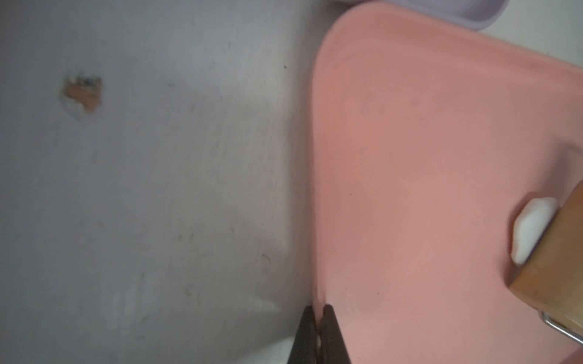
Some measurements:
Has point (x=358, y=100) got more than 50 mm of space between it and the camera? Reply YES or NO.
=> YES
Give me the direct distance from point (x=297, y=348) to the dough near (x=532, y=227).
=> roughly 195 mm
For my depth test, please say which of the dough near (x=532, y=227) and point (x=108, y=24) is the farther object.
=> the dough near (x=532, y=227)
